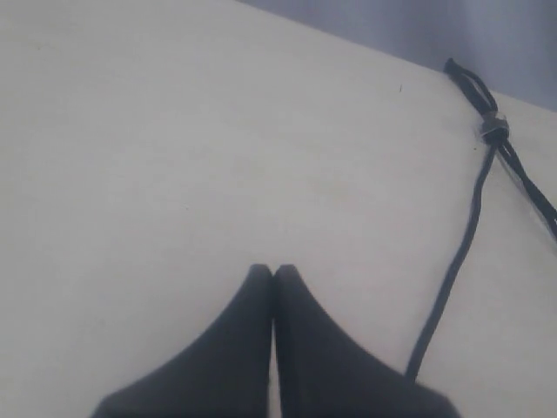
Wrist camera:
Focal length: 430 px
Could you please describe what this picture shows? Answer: A dark cord with a knot or bead near its top lies on the right side of a plain pale surface, with the dark fingers of a gripper at the bottom edge.
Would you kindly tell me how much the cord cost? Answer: I can't tell from the photo.
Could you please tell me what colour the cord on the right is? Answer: The cord is black.
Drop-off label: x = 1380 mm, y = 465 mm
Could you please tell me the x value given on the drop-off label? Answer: The x value on the label is 1380 mm.
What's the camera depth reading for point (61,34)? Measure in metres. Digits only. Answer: 0.403
